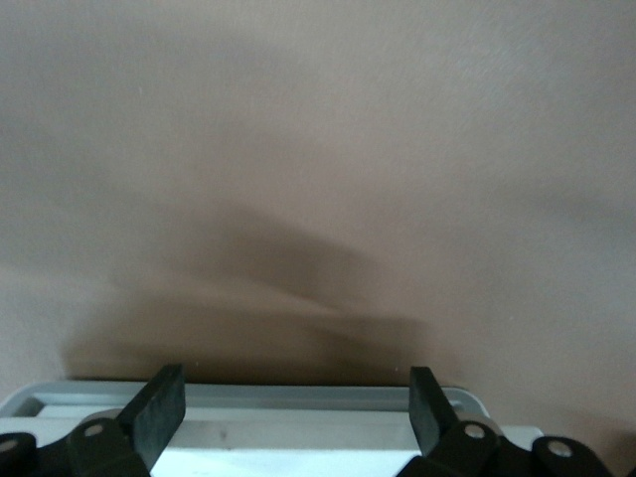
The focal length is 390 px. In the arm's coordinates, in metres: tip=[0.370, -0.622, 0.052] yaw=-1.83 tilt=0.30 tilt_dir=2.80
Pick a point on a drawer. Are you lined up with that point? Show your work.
Drawer: at (298, 437)
Going straight down, the gripper lands at: (305, 310)
Error right in the picture ≈ -0.001 m
Error up in the picture ≈ -0.035 m
Picture right, in the arm's axes = (cos(yaw), sin(yaw)) = (cos(-1.83), sin(-1.83)) = (-0.256, -0.967)
Picture up, in the arm's axes = (-sin(yaw), cos(yaw)) = (0.967, -0.256)
Move = error right * picture right + error up * picture up = -0.001 * (-0.256, -0.967) + (-0.035) * (0.967, -0.256) = (-0.034, 0.010) m
New position = tip + move = (0.370, -0.622) + (-0.034, 0.010) = (0.336, -0.612) m
Distance to move = sqrt((-0.034)^2 + 0.010^2) = 0.035 m
Lined up (within 0.02 m)? 0.035 >= 0.02, so no
